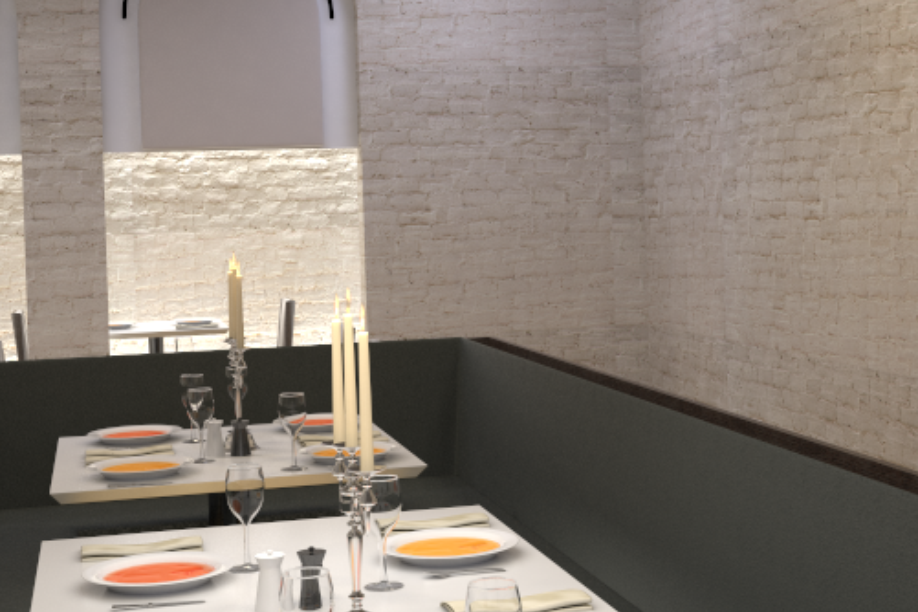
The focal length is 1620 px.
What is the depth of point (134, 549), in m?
3.808
